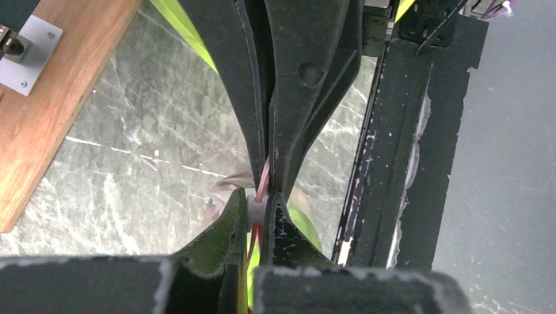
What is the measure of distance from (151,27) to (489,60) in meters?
0.455

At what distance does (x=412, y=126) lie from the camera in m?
0.445

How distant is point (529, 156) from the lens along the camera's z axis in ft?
1.444

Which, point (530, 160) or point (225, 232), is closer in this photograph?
point (225, 232)

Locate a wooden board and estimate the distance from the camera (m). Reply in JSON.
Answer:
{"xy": [36, 117], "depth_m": 0.445}

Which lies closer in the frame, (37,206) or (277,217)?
(277,217)

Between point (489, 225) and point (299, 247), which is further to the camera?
point (489, 225)

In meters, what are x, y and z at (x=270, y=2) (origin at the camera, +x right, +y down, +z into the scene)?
(-0.002, -0.039, 0.087)

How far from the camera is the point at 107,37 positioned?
45.3 cm

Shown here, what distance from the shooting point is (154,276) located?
33 millimetres

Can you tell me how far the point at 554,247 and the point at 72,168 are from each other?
2.082ft

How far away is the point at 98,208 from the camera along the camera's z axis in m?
0.447

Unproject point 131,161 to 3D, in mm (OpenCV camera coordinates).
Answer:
(-194, 6, 452)

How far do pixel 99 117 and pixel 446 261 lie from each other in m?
0.492

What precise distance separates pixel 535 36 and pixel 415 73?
0.168m

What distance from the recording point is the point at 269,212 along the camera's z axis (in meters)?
0.114

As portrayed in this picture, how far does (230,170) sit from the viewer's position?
0.449 metres

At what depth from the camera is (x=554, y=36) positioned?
0.451 m
